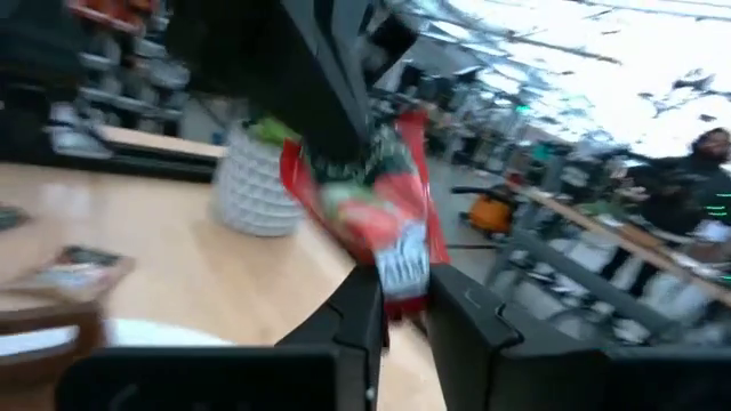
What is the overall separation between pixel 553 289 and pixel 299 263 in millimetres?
2423

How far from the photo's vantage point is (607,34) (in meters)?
3.601

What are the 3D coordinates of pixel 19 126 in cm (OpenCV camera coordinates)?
(-37.5, -8.7, 39.2)

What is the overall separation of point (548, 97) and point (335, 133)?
4.554 m

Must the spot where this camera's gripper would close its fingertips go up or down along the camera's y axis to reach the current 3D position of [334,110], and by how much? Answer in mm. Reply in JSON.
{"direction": "up", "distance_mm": 47}

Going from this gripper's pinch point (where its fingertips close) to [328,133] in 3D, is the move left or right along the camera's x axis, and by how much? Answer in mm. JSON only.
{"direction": "left", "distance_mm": 22}

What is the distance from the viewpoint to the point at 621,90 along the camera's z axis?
3452 mm

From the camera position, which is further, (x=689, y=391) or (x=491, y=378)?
(x=491, y=378)

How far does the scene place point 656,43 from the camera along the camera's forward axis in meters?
3.238

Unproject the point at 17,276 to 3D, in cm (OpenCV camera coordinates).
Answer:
(-25.7, 5.2, 26.7)

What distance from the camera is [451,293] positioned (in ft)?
0.262

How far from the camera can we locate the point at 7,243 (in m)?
0.287

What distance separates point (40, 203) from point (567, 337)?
440mm

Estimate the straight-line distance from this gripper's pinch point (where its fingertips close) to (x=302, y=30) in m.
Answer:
0.077

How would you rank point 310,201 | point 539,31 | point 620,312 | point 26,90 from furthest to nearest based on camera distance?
1. point 539,31
2. point 620,312
3. point 26,90
4. point 310,201

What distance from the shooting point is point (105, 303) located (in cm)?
28.1

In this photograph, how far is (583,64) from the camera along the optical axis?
12.365ft

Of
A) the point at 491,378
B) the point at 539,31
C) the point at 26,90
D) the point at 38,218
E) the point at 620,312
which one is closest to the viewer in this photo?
the point at 491,378

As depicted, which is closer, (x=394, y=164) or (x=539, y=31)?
(x=394, y=164)

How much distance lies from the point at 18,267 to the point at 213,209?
20.4 centimetres

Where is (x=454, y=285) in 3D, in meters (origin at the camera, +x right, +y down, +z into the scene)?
(0.020, 0.018, 0.084)

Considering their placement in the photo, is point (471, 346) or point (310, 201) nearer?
point (471, 346)

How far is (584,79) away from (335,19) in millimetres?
4467

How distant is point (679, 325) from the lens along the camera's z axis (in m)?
1.990

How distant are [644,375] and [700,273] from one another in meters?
2.590

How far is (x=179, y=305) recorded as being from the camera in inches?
12.21

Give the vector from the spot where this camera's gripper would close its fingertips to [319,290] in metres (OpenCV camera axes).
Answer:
(-0.065, 0.076, 0.306)
